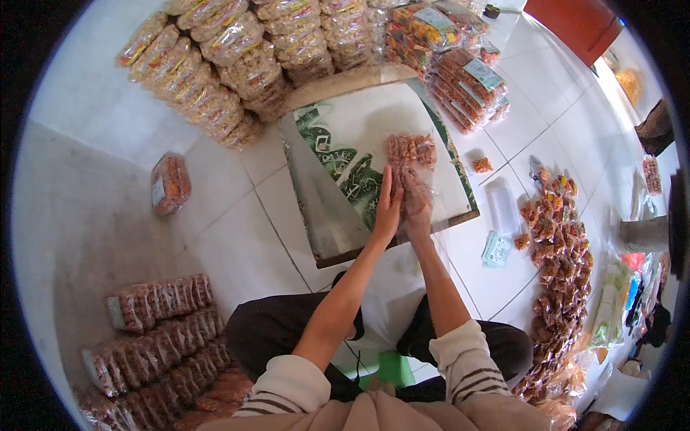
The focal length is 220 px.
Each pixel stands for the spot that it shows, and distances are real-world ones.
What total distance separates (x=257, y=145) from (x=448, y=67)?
0.670 metres

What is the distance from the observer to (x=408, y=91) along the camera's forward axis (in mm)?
466

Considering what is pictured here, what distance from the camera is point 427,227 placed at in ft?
1.339

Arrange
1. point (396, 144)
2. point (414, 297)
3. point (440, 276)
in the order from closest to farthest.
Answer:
point (440, 276) → point (396, 144) → point (414, 297)

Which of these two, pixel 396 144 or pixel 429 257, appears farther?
pixel 396 144

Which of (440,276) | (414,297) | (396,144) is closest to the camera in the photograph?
(440,276)

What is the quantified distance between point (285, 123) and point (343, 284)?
41.1cm

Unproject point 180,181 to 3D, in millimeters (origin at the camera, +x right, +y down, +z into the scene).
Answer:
(-694, -177, 702)

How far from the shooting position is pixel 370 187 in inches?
18.91

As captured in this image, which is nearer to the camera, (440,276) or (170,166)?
(440,276)

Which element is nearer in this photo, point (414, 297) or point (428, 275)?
point (428, 275)

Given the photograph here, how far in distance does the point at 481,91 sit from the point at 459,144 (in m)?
0.239

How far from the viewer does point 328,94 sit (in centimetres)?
47.9

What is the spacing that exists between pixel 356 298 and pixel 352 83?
0.483m

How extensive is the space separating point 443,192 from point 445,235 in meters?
0.210

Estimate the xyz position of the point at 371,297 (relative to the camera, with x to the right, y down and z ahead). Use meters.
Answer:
(0.069, 0.212, 0.613)

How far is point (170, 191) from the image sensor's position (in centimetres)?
65.9

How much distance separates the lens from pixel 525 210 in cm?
57.6

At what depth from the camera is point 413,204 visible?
16.21 inches

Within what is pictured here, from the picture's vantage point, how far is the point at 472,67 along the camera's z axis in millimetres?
412

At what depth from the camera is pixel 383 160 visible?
0.475 meters

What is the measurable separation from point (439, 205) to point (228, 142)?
668mm

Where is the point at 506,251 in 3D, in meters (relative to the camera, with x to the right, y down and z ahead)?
(0.517, 0.091, 0.579)
